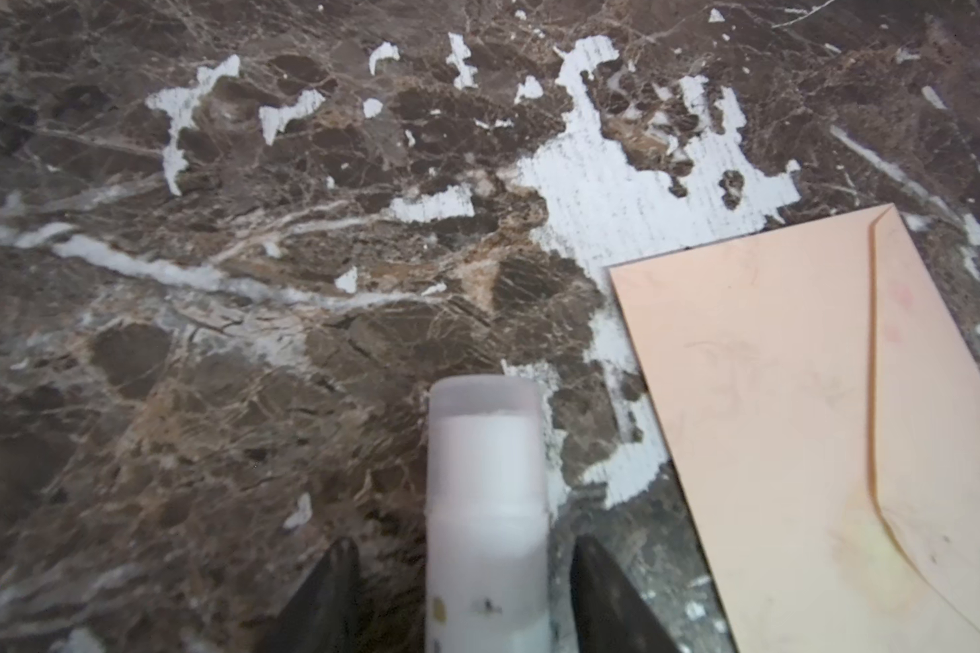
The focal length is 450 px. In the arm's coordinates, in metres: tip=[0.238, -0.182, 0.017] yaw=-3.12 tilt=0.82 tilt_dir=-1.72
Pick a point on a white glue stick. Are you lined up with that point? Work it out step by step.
White glue stick: at (487, 480)
Spot straight below the gripper: (459, 565)
Gap right in the image ≈ 0.002 m
Gap up in the image ≈ 0.016 m
Image right, in the arm's axes = (cos(yaw), sin(yaw)) = (cos(-3.12), sin(-3.12)) = (-1.000, -0.022)
Image up, in the arm's axes = (-sin(yaw), cos(yaw)) = (0.022, -1.000)
Move = gap right × image right + gap up × image up = 0.002 × (-1.000, -0.022) + 0.016 × (0.022, -1.000) = (-0.002, -0.016) m
Goal = tip + move = (0.238, -0.182) + (-0.002, -0.016) = (0.236, -0.198) m
Distance to move = √((-0.002)² + (-0.016)²) = 0.016 m
Lined up (within 0.02 m)? 0.016 < 0.02, so yes
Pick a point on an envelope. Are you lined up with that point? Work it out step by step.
Envelope: at (899, 578)
Spot straight below the gripper: (459, 565)
Gap right in the image ≈ 0.118 m
Gap up in the image ≈ -0.008 m
Image right, in the arm's axes = (cos(yaw), sin(yaw)) = (cos(-3.12), sin(-3.12)) = (-1.000, -0.022)
Image up, in the arm's axes = (-sin(yaw), cos(yaw)) = (0.022, -1.000)
Move = gap right × image right + gap up × image up = 0.118 × (-1.000, -0.022) + (-0.008) × (0.022, -1.000) = (-0.118, 0.005) m
Goal = tip + move = (0.238, -0.182) + (-0.118, 0.005) = (0.120, -0.177) m
Distance to move = √((-0.118)² + 0.005²) = 0.118 m
Lined up (within 0.02 m)? 0.118 ≥ 0.02, so no
